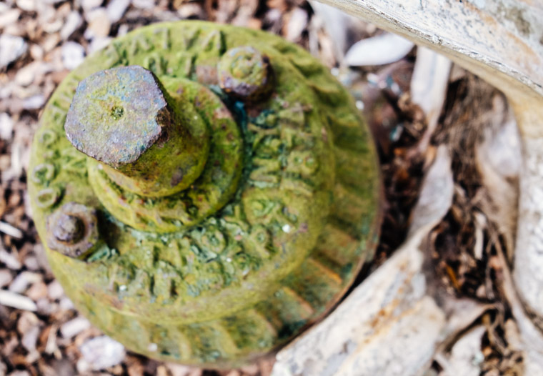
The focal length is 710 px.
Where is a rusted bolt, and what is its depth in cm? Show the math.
Location: (136, 131)
Edge pixels: (80, 84), (194, 179)
Size in pixels = √((194 − 80)² + (179 − 84)²) = 148 px
Real size ≈ 6.3 cm
Depth = focal length × real size / size in pixels = 710 × 6.3 / 148 = 30.2 cm
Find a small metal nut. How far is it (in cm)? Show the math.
Location: (73, 229)
Edge pixels: (59, 251), (86, 206)
Size in pixels = √((86 − 59)² + (251 − 206)²) = 52 px
Real size ≈ 2.6 cm
Depth = focal length × real size / size in pixels = 710 × 2.6 / 52 = 35.5 cm
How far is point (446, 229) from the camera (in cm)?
45.6
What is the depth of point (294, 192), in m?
0.363
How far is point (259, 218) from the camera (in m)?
0.362
